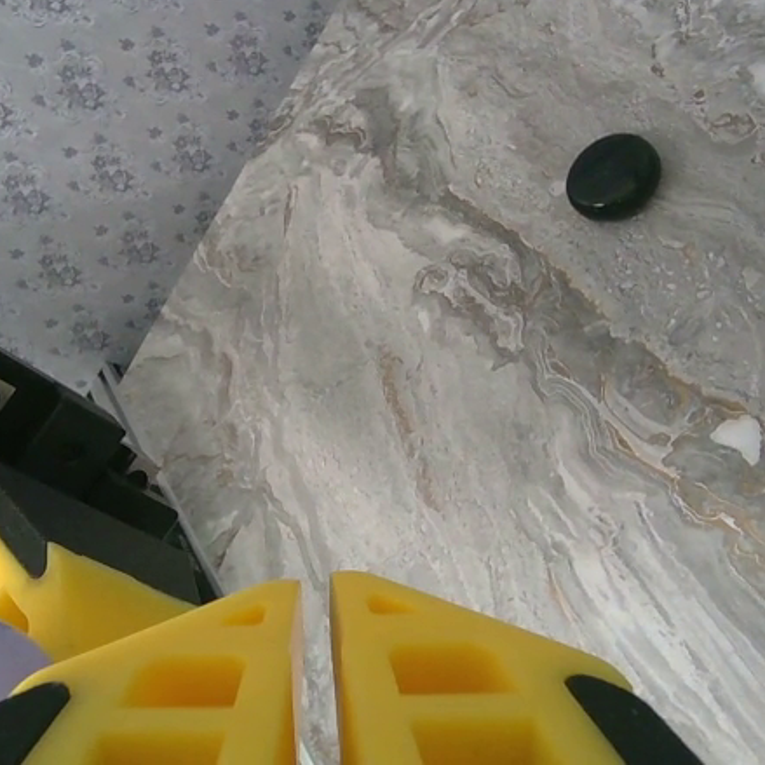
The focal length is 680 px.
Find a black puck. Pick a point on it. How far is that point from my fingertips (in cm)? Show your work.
Where the fingertips would meet: at (315, 605), depth ≈ 9.3 cm
Black puck: at (612, 182), depth ≈ 36.2 cm
Ahead = object depth − fingertip depth = 36.2 − 9.3 = 26.9 cm
Right of the fingertips ≈ 16.2 cm
Down from the fingertips ≈ -12.4 cm
Total distance = √(ahead² + right² + down²) = √(26.9² + 16.2² + (-12.4)²) = 33.8 cm
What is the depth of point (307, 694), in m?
0.426
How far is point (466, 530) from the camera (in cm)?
38.2
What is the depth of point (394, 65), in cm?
56.6
